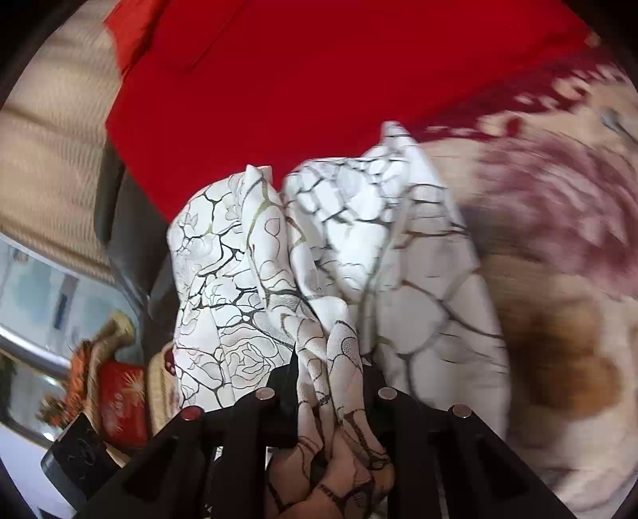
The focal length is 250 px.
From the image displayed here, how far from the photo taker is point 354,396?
0.257 feet

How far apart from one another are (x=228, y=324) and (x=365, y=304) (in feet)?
0.250

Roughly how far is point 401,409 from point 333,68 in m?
0.323

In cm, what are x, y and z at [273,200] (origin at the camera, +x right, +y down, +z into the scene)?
(-2.8, -4.4, 12.9)

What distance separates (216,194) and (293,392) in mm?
136

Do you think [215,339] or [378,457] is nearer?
[378,457]

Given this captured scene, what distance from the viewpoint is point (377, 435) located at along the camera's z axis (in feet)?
0.217

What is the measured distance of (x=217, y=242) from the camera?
147 millimetres

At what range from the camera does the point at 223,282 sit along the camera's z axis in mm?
141

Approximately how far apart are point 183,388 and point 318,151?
285 millimetres

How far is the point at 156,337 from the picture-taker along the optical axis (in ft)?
2.144

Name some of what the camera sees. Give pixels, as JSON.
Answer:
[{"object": "flat red cloth", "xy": [299, 80]}, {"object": "white cloth", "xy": [359, 259]}, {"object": "floral blanket", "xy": [558, 240]}]

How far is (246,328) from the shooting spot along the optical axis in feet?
0.417

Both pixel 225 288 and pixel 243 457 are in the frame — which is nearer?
pixel 243 457

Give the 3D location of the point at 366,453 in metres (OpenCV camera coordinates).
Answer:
(0.013, 0.055, 0.063)

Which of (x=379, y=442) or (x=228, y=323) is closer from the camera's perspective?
(x=379, y=442)

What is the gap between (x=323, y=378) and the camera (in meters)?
0.088

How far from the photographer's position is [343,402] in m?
0.077
